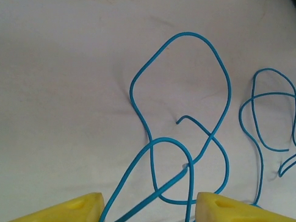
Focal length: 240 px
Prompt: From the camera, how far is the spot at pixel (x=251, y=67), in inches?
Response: 8.7

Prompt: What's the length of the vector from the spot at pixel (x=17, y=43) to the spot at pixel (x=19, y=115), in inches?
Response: 1.3

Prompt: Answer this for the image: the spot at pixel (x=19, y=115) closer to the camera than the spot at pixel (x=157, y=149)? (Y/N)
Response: Y

